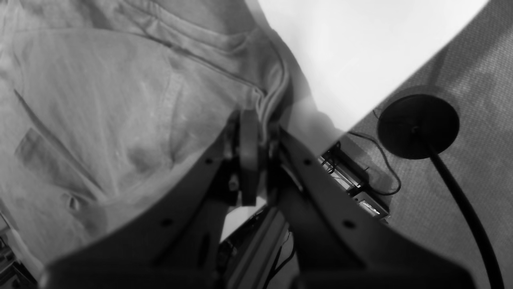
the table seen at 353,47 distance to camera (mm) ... 89
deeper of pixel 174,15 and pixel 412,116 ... pixel 412,116
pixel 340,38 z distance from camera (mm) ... 89
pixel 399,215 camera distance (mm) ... 813
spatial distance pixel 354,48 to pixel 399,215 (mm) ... 925
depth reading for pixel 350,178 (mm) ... 771
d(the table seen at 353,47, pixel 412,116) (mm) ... 727
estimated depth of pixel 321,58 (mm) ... 95
